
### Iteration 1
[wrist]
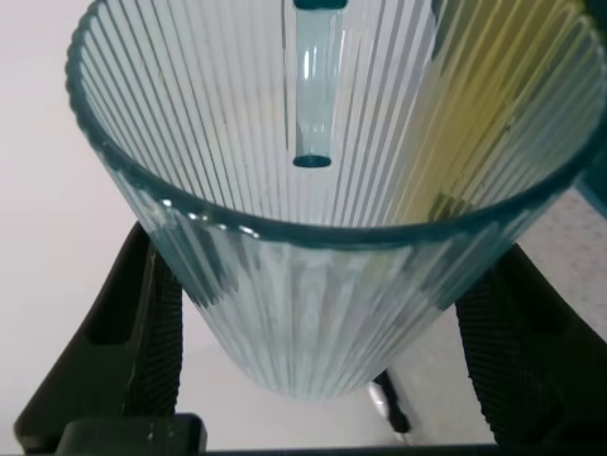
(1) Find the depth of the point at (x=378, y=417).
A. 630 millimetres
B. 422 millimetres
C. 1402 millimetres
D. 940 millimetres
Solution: D.

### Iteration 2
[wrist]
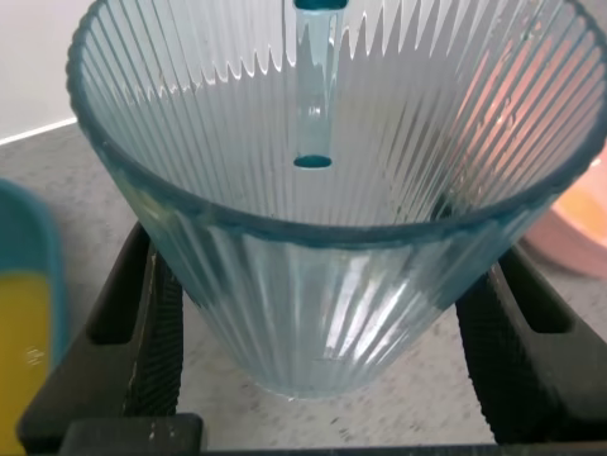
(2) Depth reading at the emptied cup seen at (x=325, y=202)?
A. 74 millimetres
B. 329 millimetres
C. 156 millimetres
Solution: C.
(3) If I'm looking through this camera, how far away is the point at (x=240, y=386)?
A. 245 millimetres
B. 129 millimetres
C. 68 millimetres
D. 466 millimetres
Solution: A.
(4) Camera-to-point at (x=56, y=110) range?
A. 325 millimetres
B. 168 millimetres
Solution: A.
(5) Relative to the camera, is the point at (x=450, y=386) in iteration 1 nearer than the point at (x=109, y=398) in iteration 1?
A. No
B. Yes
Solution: A.
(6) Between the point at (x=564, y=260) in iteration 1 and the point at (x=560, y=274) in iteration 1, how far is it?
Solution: 15 millimetres
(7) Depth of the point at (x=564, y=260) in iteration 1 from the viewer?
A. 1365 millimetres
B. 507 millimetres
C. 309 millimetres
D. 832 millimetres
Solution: C.
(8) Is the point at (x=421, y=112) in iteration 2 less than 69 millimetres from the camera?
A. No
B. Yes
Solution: A.
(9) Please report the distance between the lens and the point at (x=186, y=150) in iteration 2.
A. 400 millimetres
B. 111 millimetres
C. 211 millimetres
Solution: B.
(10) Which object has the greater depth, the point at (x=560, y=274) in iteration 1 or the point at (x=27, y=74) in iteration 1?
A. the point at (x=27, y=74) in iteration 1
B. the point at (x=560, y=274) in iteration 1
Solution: A.
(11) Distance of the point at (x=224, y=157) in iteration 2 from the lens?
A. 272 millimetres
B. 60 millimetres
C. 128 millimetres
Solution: C.
